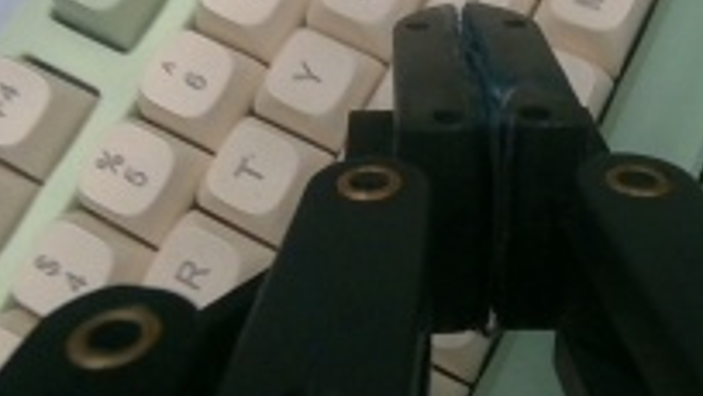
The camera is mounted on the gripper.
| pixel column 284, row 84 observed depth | 128mm |
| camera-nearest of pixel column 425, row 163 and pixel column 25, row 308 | pixel column 425, row 163 |
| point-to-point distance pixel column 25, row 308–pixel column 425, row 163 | 76mm |
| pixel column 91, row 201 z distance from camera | 128mm |
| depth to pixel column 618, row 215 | 72mm |
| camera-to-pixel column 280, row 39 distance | 134mm |
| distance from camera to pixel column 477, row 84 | 93mm |
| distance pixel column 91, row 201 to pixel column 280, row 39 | 42mm |
